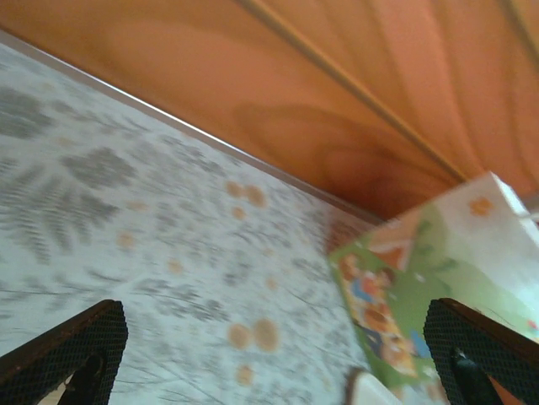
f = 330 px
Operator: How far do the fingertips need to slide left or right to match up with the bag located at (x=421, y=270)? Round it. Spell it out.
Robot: nineteen centimetres to the right
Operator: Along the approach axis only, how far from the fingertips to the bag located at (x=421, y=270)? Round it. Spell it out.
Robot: twenty-seven centimetres
